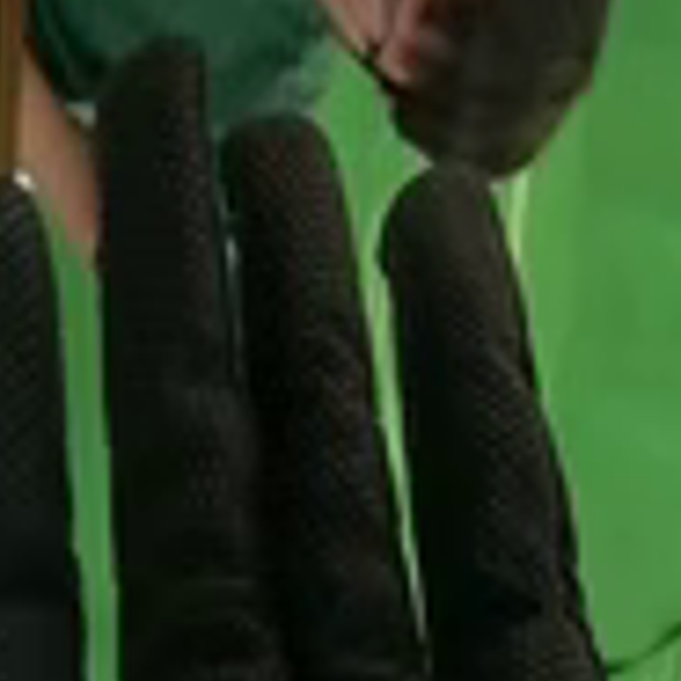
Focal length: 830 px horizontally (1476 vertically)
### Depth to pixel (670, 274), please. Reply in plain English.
Somewhere near 1.43m.

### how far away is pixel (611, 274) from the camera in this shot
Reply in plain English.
Its depth is about 1.43m.

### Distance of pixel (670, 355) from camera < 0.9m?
no

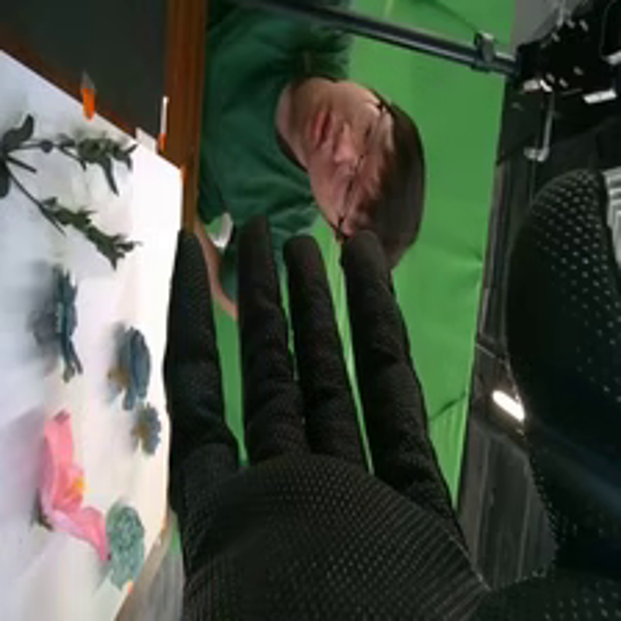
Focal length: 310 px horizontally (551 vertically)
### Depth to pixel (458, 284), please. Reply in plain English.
Somewhere near 1.40m.

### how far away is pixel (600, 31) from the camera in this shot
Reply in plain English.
Its depth is about 0.39m.

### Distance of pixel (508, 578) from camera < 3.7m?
yes

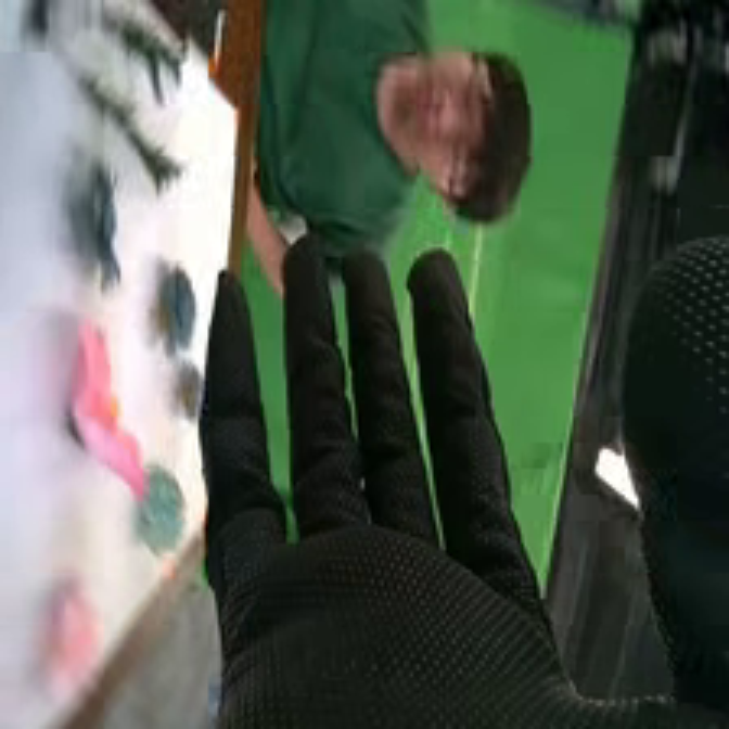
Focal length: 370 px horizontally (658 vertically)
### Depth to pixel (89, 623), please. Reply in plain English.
Somewhere near 0.25m.

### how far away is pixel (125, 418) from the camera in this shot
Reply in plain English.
Its depth is about 0.29m.

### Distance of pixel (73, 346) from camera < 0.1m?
no

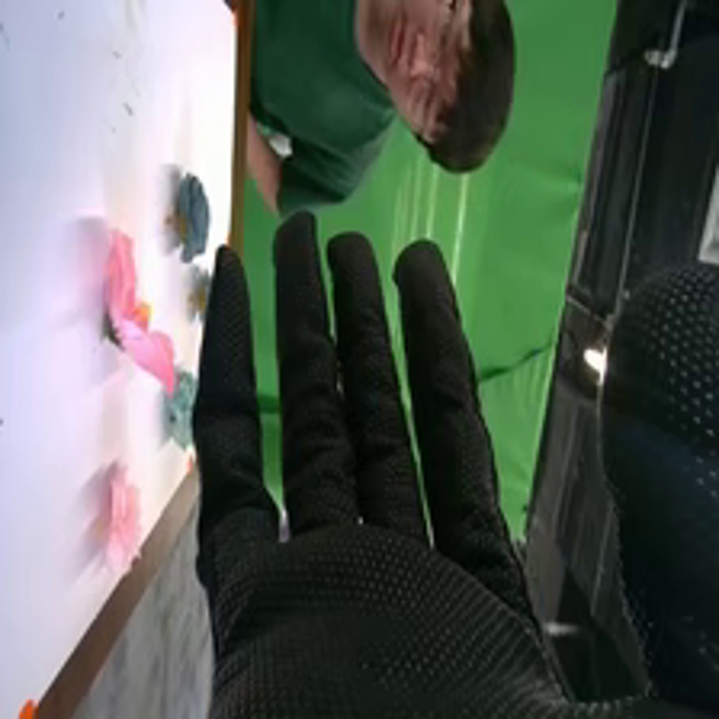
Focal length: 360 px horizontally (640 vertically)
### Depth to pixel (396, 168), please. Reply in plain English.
Somewhere near 1.34m.

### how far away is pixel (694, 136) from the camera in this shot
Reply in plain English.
Its depth is about 1.90m.

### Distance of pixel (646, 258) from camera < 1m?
no

